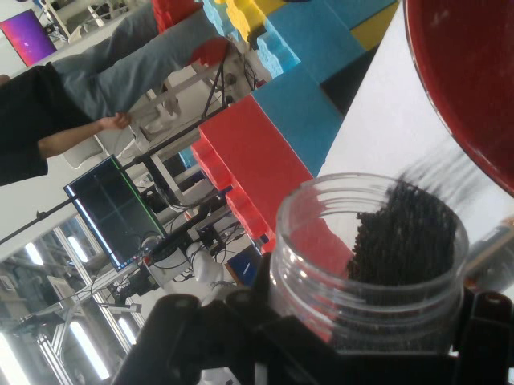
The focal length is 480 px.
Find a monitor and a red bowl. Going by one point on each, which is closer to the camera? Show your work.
Monitor: pixel (109, 204), depth ≈ 232.8 cm
Red bowl: pixel (461, 39), depth ≈ 23.8 cm
Depths: 23.8 < 232.8
Answer: red bowl
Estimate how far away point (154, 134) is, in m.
2.69
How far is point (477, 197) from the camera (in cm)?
36.5
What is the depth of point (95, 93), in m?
1.98
